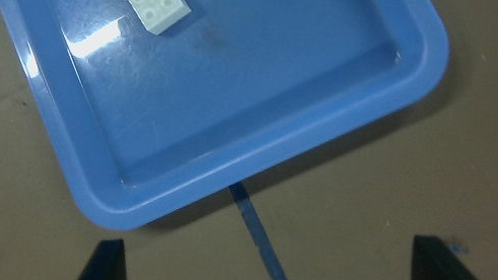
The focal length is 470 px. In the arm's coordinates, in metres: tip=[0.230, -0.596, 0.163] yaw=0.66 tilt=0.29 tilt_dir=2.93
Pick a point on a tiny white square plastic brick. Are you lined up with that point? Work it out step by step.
Tiny white square plastic brick: at (158, 2)
Going straight down, the gripper lands at: (296, 193)
Gap right in the picture ≈ -0.090 m
Gap up in the picture ≈ 0.135 m
Picture right, in the arm's axes = (cos(yaw), sin(yaw)) = (cos(0.66), sin(0.66)) = (0.790, 0.613)
Picture up, in the arm's axes = (-sin(yaw), cos(yaw)) = (-0.613, 0.790)
Move = gap right × picture right + gap up × picture up = -0.090 × (0.790, 0.613) + 0.135 × (-0.613, 0.790) = (-0.154, 0.051) m
Target = tip + move = (0.230, -0.596) + (-0.154, 0.051) = (0.076, -0.545) m
Distance to move = √((-0.154)² + 0.051²) = 0.162 m
Lined up (within 0.02 m)? 0.162 ≥ 0.02, so no
